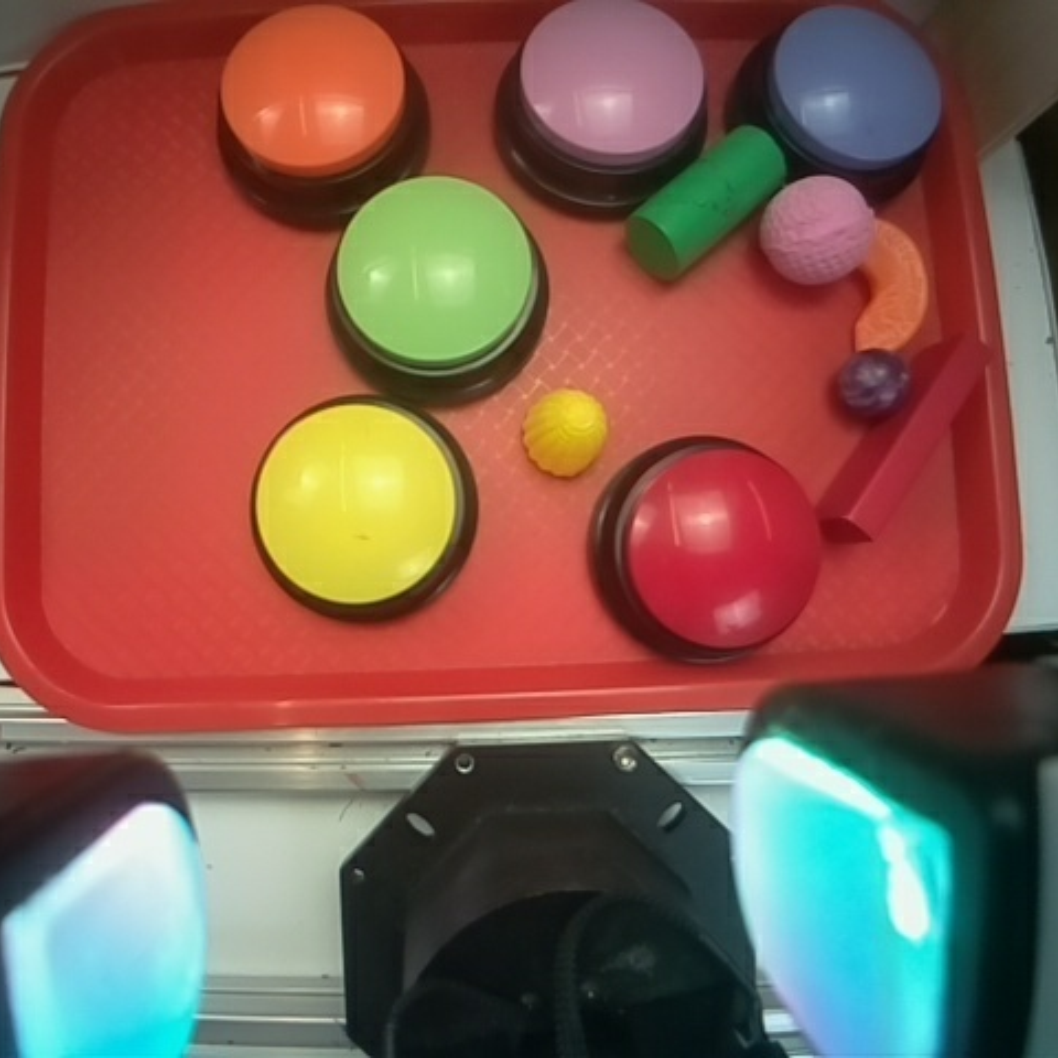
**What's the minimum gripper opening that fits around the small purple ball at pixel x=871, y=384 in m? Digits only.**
0.026

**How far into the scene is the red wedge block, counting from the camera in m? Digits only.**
0.270

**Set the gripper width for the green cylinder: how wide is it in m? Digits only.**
0.029

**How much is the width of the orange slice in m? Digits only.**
0.024

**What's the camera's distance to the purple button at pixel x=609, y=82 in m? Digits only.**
0.266

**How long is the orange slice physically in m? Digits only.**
0.049

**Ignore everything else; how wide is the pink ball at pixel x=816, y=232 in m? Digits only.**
0.040

